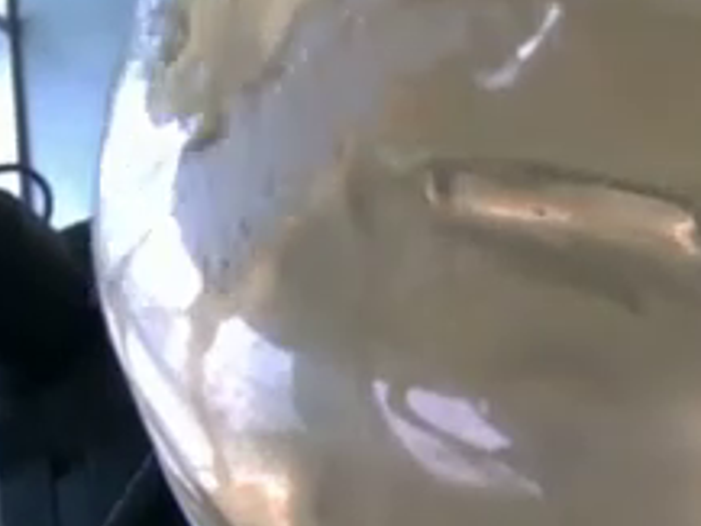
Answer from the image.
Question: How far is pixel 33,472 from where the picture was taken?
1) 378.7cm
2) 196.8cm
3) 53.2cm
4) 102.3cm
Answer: 3) 53.2cm

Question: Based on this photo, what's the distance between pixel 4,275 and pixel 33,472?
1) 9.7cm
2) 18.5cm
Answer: 1) 9.7cm

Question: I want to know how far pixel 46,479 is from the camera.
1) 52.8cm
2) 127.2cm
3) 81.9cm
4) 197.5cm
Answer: 1) 52.8cm

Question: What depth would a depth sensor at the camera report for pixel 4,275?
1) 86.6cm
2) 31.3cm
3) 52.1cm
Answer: 3) 52.1cm

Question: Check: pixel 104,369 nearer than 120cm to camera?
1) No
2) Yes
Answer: 2) Yes

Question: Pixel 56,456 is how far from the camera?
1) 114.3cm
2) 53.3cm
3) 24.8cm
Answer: 2) 53.3cm

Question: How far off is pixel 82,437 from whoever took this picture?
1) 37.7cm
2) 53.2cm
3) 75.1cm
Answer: 2) 53.2cm

